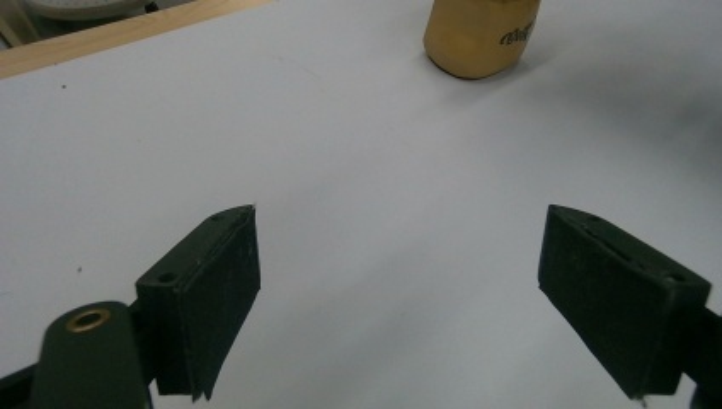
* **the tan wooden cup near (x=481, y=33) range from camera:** 26.1 centimeters.
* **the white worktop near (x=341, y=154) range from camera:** 24.0 centimeters.
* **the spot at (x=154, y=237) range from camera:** 19.9 centimeters.
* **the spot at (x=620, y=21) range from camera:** 35.6 centimeters.
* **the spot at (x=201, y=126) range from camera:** 25.5 centimeters.
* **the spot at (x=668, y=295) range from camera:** 6.3 centimeters.
